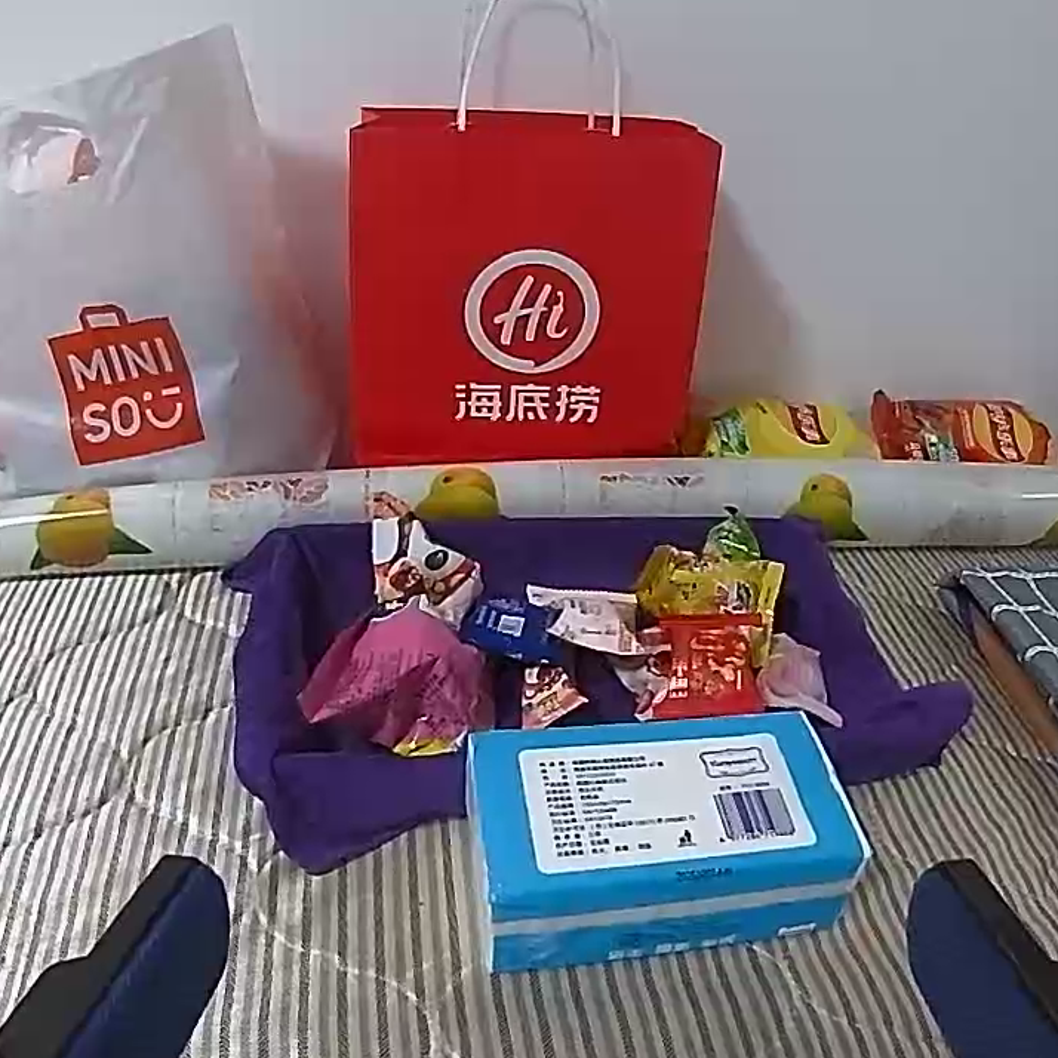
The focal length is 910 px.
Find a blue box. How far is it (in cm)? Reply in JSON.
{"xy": [670, 834], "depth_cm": 34.9}
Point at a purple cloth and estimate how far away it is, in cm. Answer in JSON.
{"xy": [332, 794], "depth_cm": 38.9}
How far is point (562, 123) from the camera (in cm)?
55.2
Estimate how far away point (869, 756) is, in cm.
44.3
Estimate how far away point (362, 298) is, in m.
0.525
